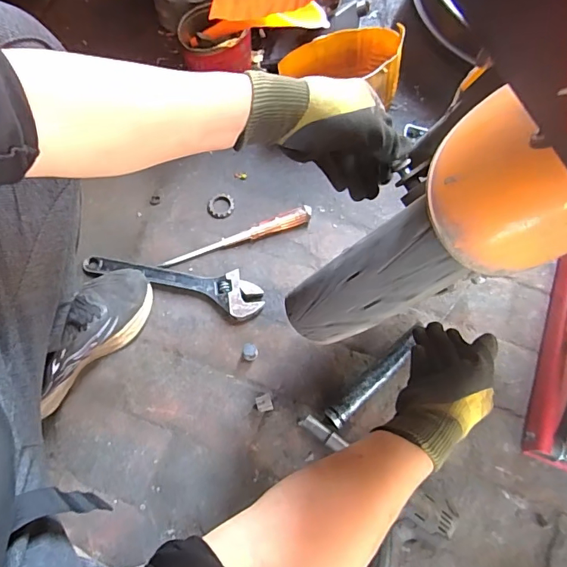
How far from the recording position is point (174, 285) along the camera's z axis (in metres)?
0.693

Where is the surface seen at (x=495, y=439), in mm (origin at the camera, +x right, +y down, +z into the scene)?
(299, 219, 632)

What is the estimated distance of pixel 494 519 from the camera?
595mm

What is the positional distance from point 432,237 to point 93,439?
21.29 inches

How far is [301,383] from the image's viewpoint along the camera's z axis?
2.129 feet

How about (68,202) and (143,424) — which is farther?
(143,424)

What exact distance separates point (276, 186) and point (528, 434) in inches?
21.19

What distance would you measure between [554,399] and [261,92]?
1.826ft

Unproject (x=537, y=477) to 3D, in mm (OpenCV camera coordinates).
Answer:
(347, 265, 613)

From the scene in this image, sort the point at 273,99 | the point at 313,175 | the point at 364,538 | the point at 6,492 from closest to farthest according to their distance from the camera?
the point at 6,492 < the point at 364,538 < the point at 273,99 < the point at 313,175

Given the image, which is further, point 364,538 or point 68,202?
point 68,202

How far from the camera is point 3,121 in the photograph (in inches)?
10.99

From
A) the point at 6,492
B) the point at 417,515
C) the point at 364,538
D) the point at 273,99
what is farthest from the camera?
the point at 417,515

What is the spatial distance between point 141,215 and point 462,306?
54.3 centimetres

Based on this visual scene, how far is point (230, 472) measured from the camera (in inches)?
23.57

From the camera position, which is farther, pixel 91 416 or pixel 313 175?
pixel 313 175

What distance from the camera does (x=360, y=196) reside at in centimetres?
49.3

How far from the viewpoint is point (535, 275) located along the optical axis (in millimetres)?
719

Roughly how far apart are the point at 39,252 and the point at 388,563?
0.503 metres

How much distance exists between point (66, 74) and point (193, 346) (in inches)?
16.83

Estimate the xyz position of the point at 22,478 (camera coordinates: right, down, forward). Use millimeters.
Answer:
(-232, 173, 399)

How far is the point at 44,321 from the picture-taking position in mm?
452

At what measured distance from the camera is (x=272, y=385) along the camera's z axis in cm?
64.5
